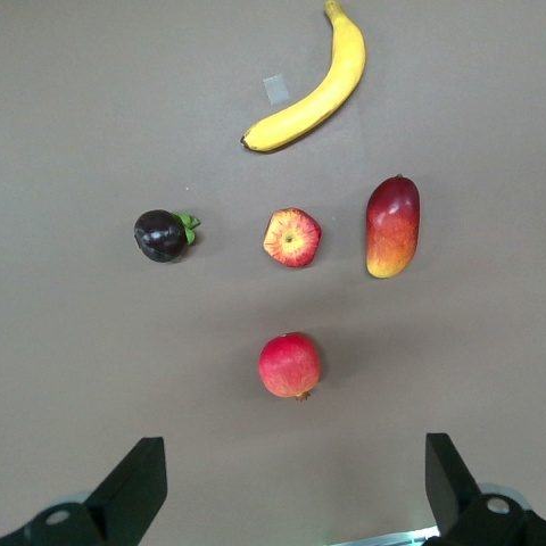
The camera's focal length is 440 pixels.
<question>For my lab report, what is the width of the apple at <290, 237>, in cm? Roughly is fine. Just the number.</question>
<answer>6</answer>
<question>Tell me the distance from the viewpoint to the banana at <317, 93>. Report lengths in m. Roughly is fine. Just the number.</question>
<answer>0.50</answer>
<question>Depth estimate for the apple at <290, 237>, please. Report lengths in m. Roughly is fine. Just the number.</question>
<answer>0.51</answer>
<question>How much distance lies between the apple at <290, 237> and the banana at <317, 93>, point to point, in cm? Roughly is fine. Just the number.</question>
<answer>17</answer>
